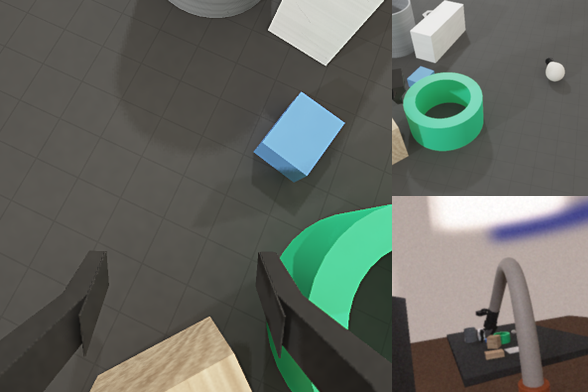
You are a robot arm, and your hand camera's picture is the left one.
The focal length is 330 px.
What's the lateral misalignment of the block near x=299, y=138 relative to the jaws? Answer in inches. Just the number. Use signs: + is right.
2.3
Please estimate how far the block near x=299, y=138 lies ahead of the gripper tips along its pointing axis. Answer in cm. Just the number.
4.8
